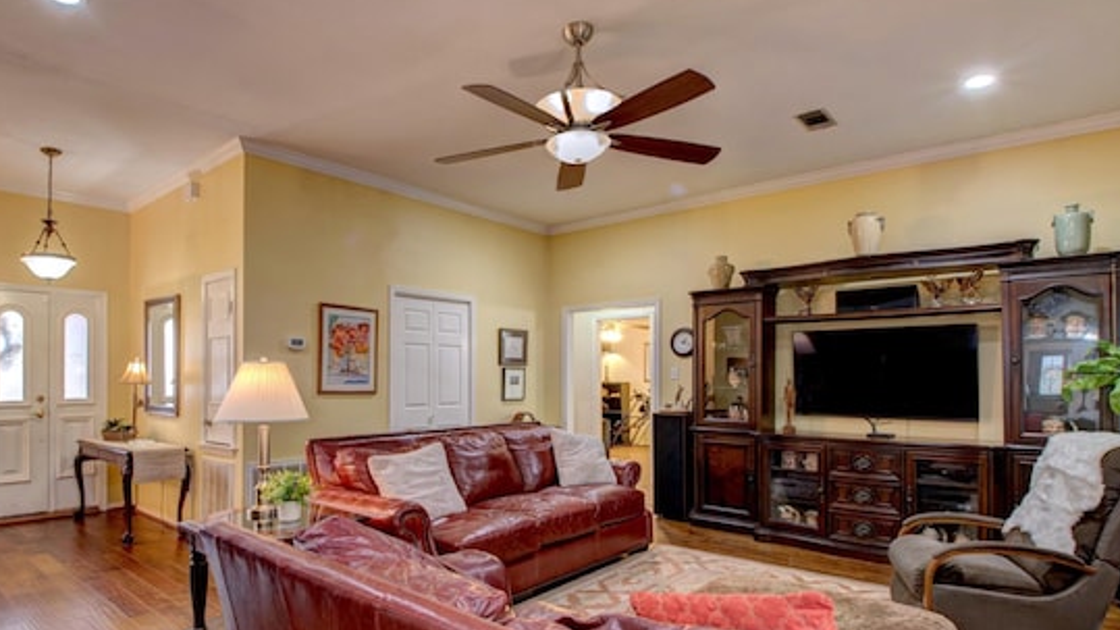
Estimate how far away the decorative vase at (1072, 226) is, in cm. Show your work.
Opposite edges: (1073, 203), (1073, 255)
Actual span ≈ 32.8 cm
Span in pixels = 255 - 203 = 52 px
Focal length ≈ 620 px
Distance = focal length × actual span / span in pixels = 620 × 32.8 / 52 = 391.1 cm
